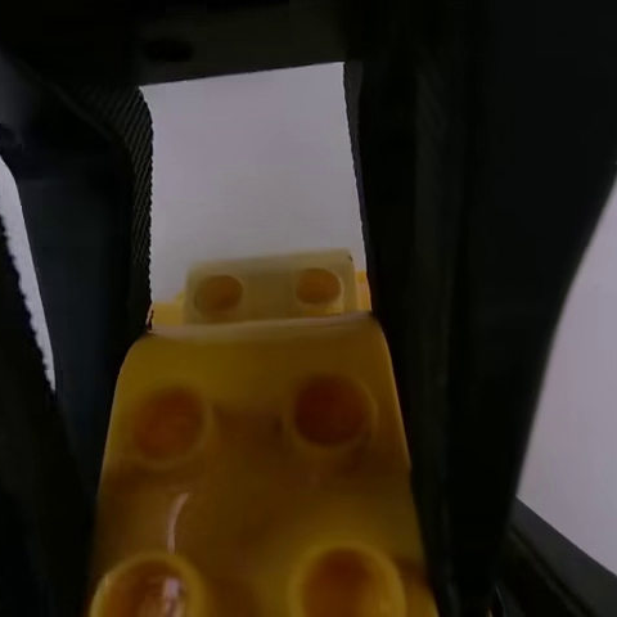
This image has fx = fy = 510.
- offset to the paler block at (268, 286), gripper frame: 0.2 inches to the left, then 1.6 inches up, then 0.3 inches forward
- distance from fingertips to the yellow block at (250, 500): 1.7 inches
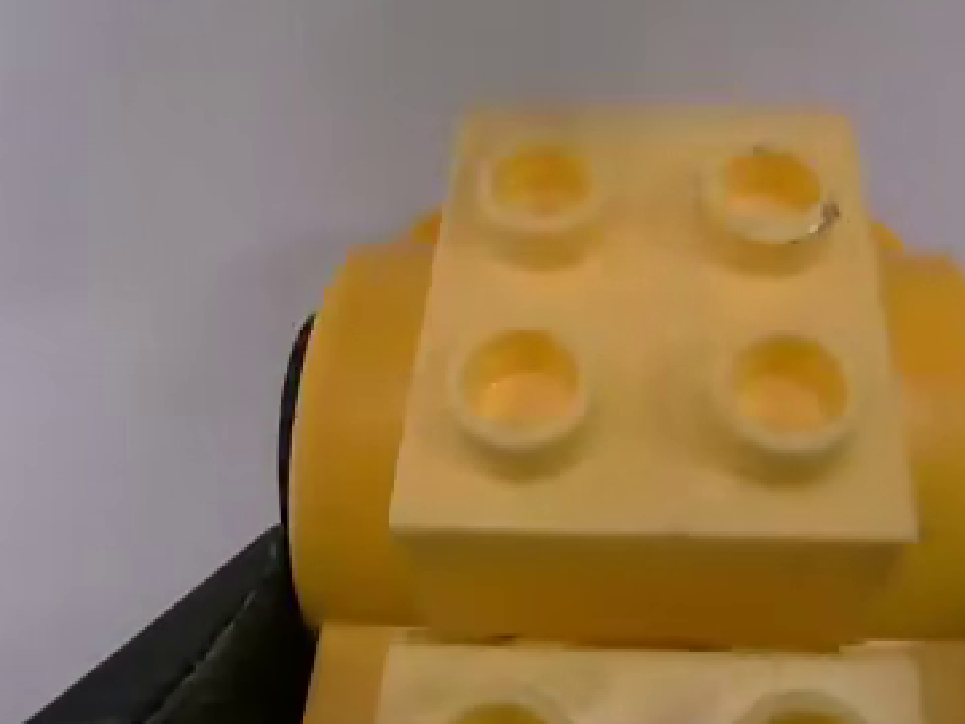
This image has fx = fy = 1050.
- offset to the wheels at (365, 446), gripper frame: 0.8 inches to the left, then 0.9 inches up, then 0.4 inches back
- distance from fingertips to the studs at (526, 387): 1.4 inches
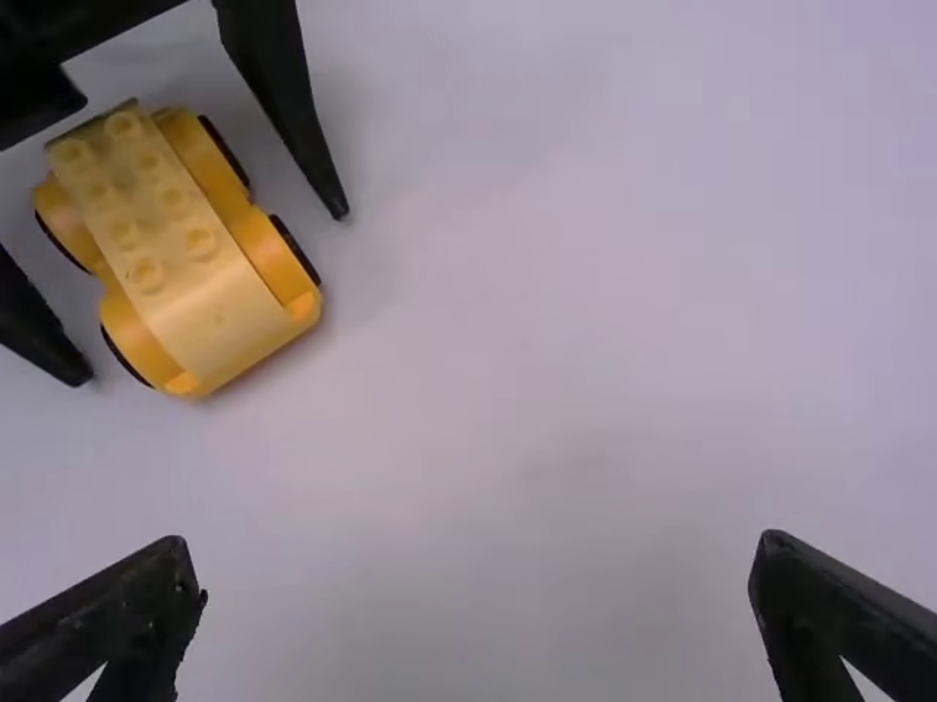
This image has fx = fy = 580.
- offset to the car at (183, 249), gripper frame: 3.1 inches to the left, then 1.2 inches up, then 3.3 inches forward
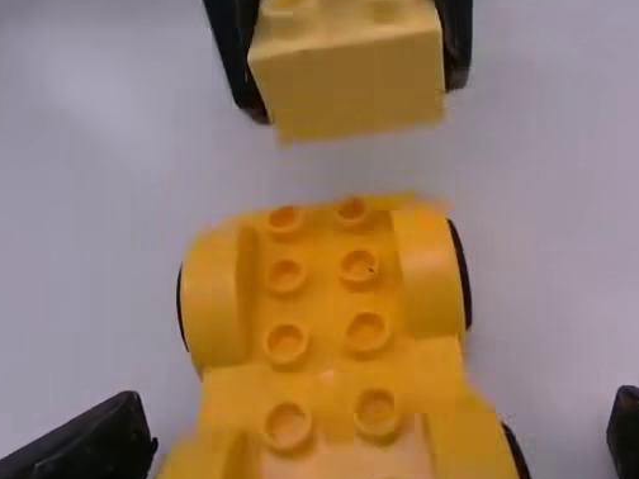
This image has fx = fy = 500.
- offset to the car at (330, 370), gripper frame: 0.4 inches to the left, then 0.3 inches up, then 0.2 inches forward
